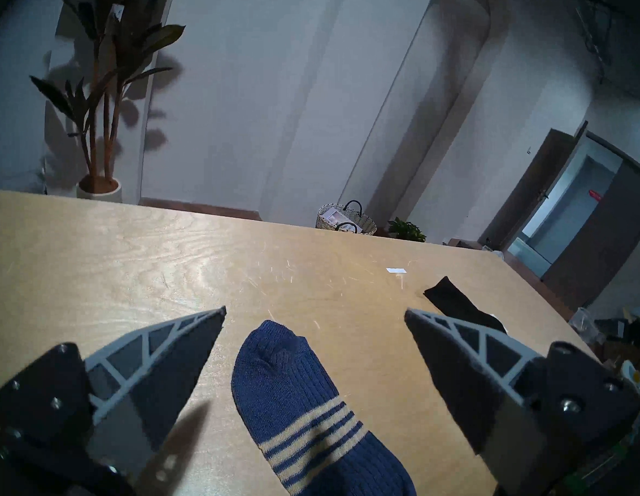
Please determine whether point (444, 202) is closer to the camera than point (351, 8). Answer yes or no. No.
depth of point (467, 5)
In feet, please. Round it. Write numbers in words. Five feet.
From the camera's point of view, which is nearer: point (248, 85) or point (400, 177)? Point (248, 85).
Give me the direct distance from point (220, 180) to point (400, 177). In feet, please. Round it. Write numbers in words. Five feet.
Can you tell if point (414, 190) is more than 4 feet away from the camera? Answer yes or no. Yes.
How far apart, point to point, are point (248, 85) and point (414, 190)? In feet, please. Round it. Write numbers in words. Five feet.
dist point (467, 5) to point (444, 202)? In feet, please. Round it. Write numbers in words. Five feet.
